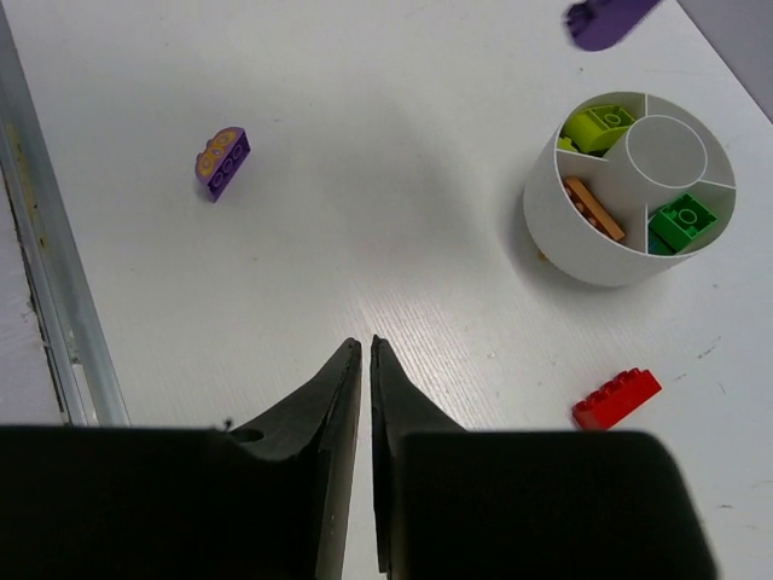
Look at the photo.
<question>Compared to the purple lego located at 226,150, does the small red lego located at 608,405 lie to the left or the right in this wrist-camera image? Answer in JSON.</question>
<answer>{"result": "right"}</answer>
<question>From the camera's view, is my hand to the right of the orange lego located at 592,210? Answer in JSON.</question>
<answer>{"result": false}</answer>
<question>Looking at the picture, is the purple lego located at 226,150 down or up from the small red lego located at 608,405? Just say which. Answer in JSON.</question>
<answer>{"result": "up"}</answer>
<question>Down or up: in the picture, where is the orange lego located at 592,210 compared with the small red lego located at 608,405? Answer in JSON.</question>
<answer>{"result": "up"}</answer>
